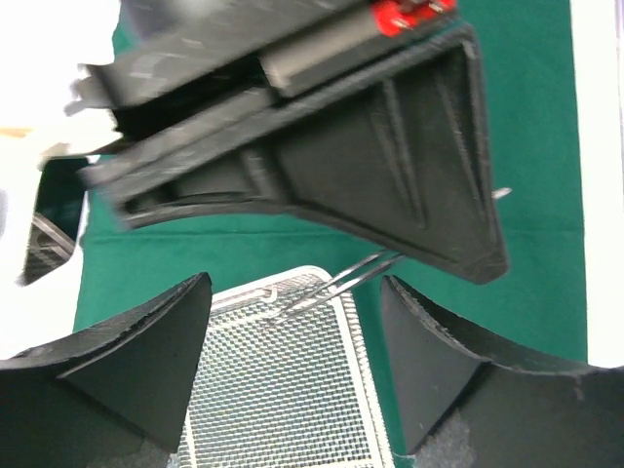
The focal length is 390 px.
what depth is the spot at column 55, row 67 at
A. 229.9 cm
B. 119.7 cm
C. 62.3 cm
C. 62.3 cm
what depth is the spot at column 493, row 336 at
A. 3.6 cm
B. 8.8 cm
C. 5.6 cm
B. 8.8 cm
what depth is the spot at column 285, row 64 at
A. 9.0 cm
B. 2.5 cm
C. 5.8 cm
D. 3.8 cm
A. 9.0 cm
